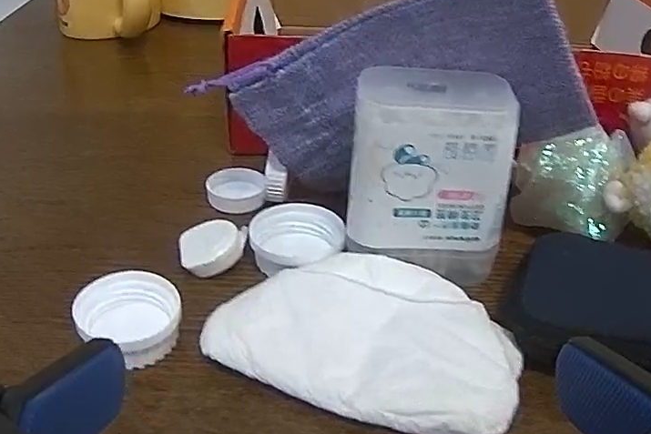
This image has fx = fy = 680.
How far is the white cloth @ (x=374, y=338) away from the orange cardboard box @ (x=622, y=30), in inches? Roughly 16.9 inches
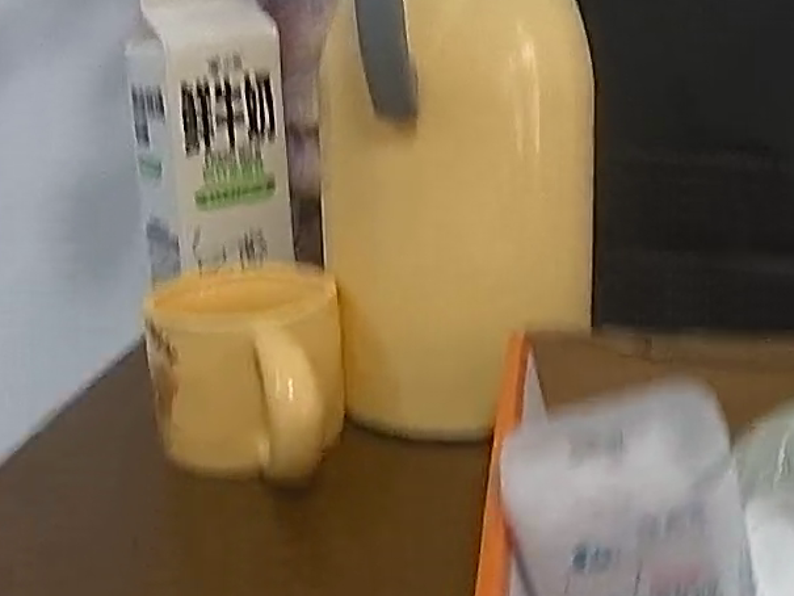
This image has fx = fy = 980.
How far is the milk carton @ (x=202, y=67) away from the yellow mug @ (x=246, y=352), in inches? Roughly 7.6 inches
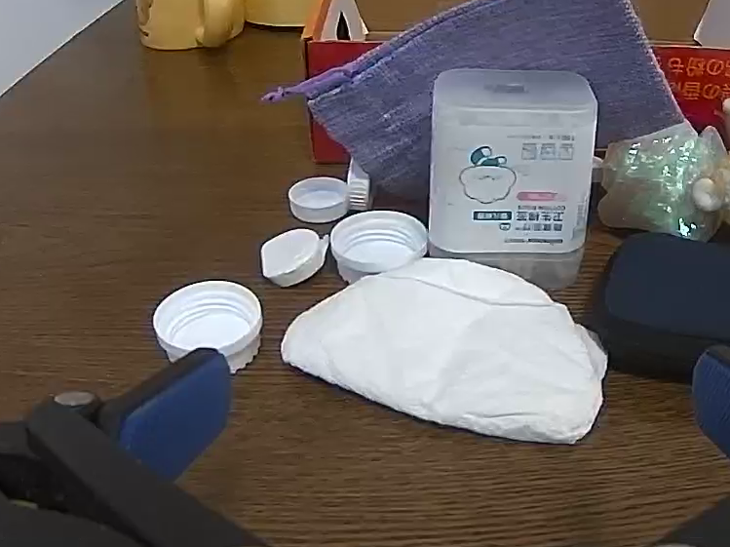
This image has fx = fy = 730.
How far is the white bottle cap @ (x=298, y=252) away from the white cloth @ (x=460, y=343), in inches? Roughly 3.4 inches
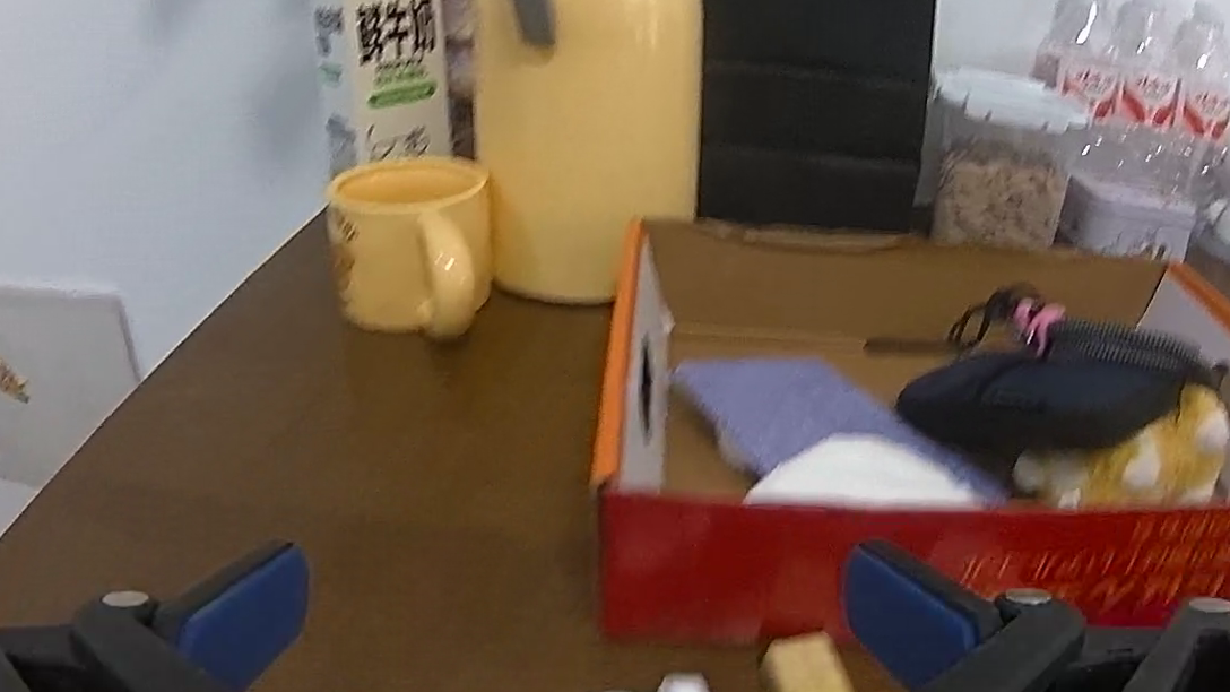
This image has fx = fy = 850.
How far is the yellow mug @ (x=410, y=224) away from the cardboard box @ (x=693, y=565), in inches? Roughly 10.5 inches
